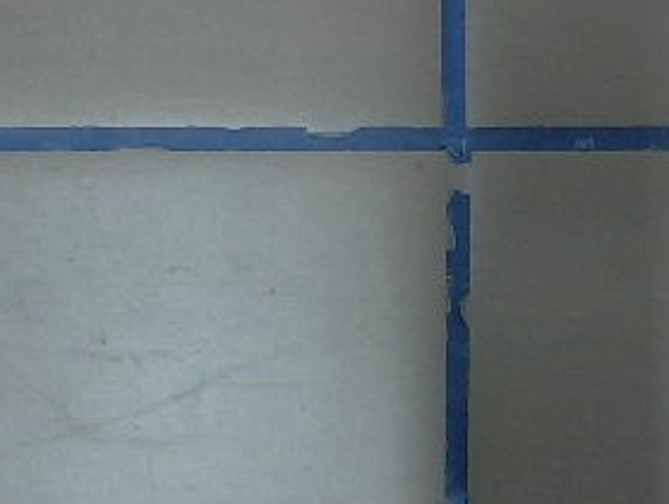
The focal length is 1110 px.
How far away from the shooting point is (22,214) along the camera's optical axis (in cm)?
47.8

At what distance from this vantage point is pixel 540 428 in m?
0.48

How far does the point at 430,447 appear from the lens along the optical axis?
0.48 metres

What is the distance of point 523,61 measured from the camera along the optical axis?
0.46 meters

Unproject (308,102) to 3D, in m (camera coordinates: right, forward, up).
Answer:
(-0.011, 0.465, 0.063)

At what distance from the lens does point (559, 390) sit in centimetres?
47.6

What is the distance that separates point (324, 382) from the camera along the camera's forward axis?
48.1 centimetres

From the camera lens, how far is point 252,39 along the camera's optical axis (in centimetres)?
46.3

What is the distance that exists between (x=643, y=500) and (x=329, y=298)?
16.2 cm

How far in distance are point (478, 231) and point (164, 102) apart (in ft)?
0.47

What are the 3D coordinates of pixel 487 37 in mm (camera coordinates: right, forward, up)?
(64, 458, 89)

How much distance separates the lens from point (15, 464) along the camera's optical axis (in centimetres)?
49.3

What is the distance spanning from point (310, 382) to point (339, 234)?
66mm

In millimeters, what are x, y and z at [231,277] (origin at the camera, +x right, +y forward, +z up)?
(-44, 477, -11)

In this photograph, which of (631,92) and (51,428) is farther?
(51,428)

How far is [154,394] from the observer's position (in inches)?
19.11

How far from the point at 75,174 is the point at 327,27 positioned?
124 millimetres

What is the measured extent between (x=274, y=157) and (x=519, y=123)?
104 mm

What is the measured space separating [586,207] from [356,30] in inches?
4.81
